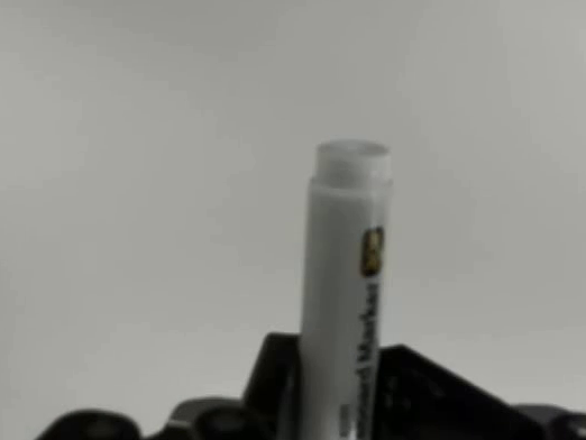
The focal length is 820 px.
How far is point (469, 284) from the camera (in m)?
0.363
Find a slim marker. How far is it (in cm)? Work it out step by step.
Location: (342, 311)
Edge pixels: (300, 333), (379, 339)
Span in pixels = sqrt((379 - 300)^2 + (339 - 333)^2) = 79 px
Actual span: about 1.4 cm
Depth = focal length * actual span / span in pixels = 820 * 1.4 / 79 = 14.5 cm
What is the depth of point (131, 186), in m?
0.353
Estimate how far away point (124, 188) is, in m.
0.352
